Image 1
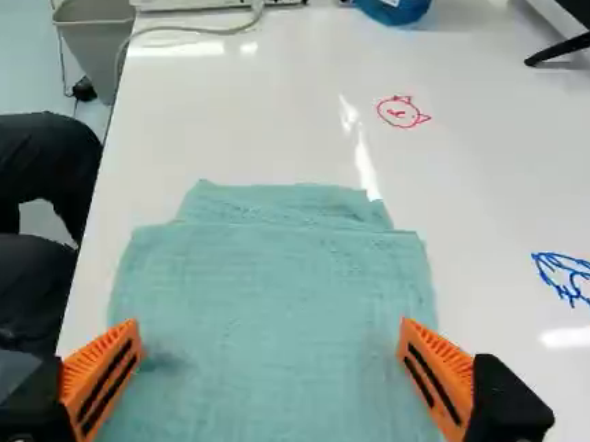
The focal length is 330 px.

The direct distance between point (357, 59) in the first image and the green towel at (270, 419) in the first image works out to 37.3 centimetres.
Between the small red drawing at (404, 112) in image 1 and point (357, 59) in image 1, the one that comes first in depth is the small red drawing at (404, 112) in image 1.
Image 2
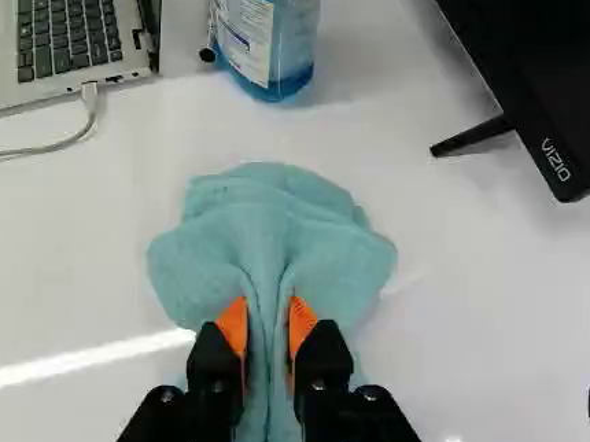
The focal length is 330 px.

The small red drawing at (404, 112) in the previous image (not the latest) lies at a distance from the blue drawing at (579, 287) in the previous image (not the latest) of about 20.3 centimetres.
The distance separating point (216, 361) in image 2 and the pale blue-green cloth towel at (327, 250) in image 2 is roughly 10.4 centimetres.
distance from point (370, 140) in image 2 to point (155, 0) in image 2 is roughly 27.4 centimetres
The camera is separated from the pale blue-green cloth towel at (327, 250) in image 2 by 20.2 centimetres.
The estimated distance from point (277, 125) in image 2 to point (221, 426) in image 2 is 26.5 centimetres.
